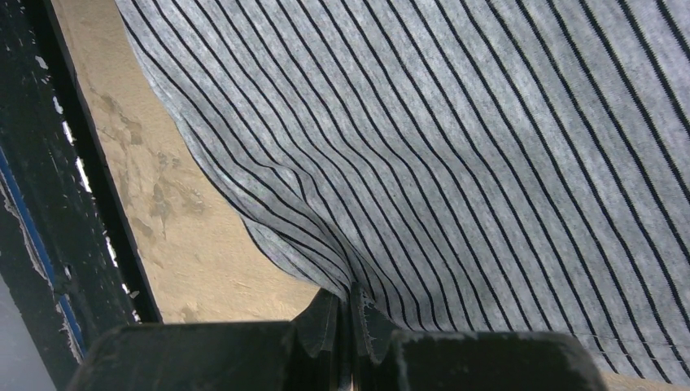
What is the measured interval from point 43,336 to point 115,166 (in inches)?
6.46

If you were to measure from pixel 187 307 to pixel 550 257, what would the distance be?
0.185m

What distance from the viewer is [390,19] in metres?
0.108

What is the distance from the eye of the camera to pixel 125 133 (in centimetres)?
17.2

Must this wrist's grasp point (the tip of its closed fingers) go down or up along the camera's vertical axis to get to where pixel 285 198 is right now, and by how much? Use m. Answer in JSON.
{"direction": "up", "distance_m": 0.037}

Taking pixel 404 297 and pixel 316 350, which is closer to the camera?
pixel 316 350

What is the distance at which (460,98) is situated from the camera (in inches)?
4.31

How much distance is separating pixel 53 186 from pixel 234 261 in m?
0.119

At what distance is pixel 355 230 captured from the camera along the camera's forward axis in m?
0.137

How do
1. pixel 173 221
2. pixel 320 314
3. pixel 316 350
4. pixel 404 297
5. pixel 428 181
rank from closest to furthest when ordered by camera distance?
1. pixel 316 350
2. pixel 320 314
3. pixel 428 181
4. pixel 404 297
5. pixel 173 221

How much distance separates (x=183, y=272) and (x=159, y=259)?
1.6 centimetres

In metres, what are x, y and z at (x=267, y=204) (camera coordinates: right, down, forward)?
(-0.034, 0.002, 0.145)

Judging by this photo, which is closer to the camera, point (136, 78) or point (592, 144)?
point (592, 144)

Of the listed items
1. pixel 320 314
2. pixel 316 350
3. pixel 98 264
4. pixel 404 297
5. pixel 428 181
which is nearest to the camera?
pixel 316 350

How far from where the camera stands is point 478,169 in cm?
11.7

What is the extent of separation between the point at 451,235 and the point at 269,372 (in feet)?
0.331

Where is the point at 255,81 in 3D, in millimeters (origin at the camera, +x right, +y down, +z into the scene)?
(-35, -43, 128)

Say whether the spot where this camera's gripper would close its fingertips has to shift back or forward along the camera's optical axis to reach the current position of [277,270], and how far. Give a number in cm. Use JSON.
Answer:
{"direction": "forward", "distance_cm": 2.2}

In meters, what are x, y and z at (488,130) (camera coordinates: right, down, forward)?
(0.043, -0.022, 0.111)

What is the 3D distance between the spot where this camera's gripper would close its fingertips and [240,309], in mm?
72

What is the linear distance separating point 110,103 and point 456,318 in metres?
0.187

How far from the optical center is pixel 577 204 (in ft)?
0.367

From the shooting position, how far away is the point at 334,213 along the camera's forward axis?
13.8 centimetres

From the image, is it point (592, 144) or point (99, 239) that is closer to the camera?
point (592, 144)

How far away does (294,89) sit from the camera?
0.407 feet

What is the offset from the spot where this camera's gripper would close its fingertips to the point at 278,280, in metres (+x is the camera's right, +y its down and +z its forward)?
(-0.033, 0.003, 0.024)

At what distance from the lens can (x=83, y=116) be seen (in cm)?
17.8
